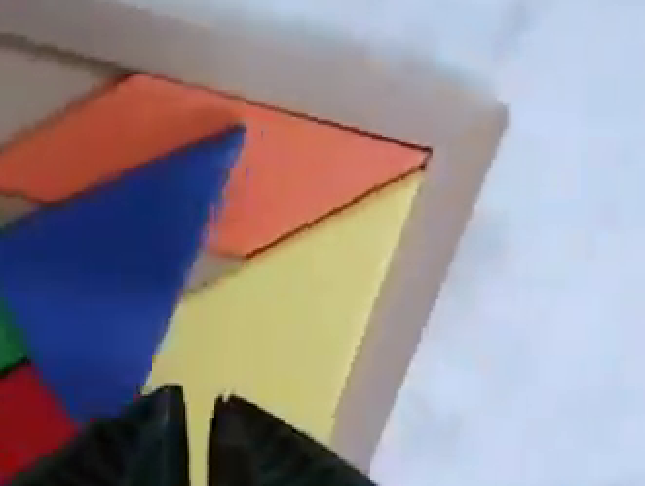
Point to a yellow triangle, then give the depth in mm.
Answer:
(273,332), 149 mm

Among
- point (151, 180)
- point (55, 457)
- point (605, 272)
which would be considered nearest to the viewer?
point (55, 457)

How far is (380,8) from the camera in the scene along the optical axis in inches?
5.57

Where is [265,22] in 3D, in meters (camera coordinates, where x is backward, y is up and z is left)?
(-0.140, 0.035, 0.009)

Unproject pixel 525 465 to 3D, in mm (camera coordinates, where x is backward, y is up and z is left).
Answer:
(-174, -43, -39)

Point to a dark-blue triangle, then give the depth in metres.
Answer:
(96, 274), 0.140 metres

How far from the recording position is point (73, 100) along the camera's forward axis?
0.139 metres

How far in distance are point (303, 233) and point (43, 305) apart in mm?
44

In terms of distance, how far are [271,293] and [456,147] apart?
0.038 metres

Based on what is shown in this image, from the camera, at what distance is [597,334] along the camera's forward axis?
164mm

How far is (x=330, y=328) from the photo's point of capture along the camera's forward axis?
5.89 inches

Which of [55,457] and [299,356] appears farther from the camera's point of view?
[299,356]

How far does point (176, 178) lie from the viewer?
136 millimetres

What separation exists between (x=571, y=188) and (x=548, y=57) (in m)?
0.023

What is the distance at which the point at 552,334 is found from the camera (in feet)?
0.537

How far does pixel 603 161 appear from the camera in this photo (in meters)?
0.153

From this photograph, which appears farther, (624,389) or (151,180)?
(624,389)

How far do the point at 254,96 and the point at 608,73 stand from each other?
0.187 ft

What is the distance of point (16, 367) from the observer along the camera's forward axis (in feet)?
0.487
